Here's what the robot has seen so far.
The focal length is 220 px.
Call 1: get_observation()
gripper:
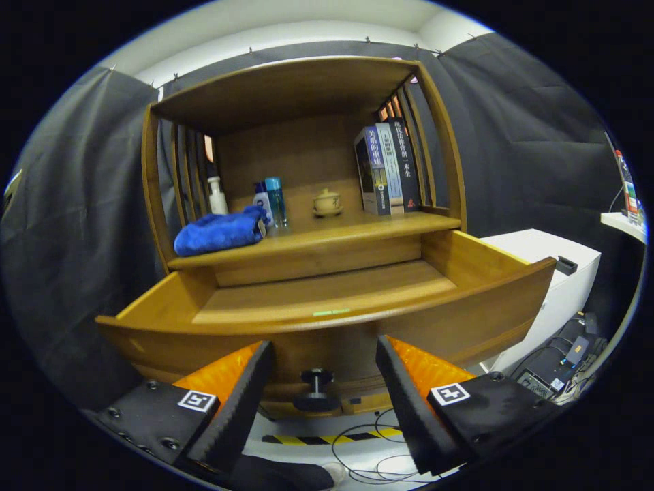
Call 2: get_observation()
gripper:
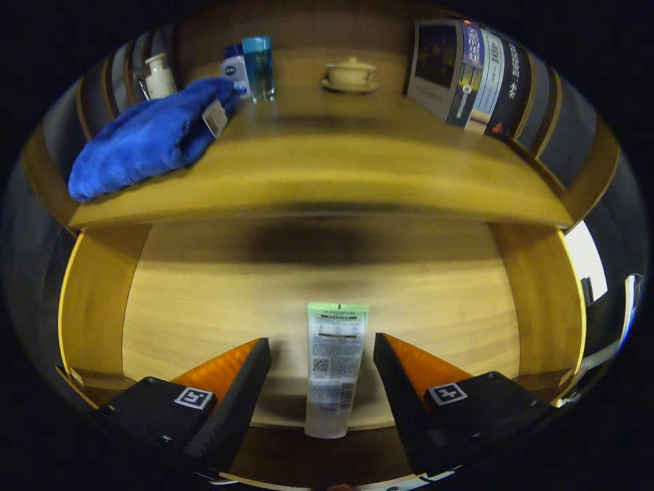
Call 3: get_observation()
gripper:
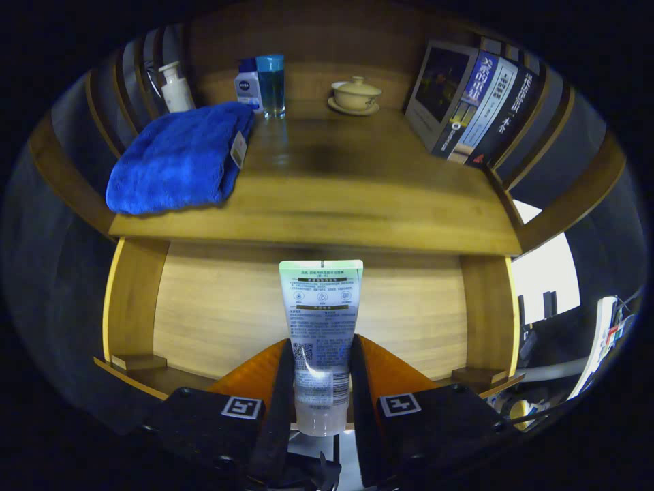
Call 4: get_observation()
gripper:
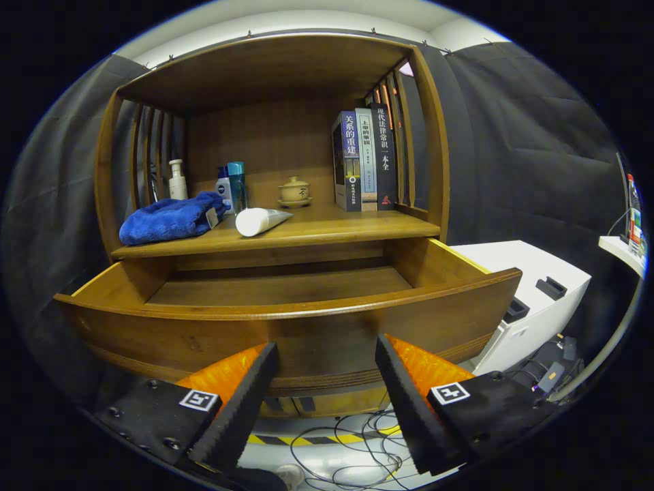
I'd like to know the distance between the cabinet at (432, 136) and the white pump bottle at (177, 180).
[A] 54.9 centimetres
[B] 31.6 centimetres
[A] 54.9 centimetres

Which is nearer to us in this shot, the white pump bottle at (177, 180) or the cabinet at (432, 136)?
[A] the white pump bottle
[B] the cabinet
[B] the cabinet

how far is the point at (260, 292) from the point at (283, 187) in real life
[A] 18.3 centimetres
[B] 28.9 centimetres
[B] 28.9 centimetres

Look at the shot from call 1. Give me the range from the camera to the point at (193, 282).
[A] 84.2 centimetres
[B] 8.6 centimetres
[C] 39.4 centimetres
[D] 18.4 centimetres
[C] 39.4 centimetres

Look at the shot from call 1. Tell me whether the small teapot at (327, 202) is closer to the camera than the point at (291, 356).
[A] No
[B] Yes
[A] No

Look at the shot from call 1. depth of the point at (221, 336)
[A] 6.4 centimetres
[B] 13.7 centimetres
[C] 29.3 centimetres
[B] 13.7 centimetres

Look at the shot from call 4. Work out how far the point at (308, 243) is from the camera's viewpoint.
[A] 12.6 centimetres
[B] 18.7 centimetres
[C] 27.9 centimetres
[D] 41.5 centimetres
[C] 27.9 centimetres

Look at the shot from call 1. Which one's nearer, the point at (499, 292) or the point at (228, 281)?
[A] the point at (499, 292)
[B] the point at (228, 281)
[A] the point at (499, 292)

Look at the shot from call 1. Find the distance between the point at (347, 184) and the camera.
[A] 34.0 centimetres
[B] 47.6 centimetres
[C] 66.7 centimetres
[C] 66.7 centimetres

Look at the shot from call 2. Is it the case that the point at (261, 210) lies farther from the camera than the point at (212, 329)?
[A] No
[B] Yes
[A] No

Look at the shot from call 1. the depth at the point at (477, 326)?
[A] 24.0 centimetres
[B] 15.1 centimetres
[B] 15.1 centimetres

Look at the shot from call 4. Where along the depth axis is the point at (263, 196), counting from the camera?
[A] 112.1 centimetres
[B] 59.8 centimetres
[B] 59.8 centimetres

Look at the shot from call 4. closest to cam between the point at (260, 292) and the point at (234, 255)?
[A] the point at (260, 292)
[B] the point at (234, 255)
[A] the point at (260, 292)

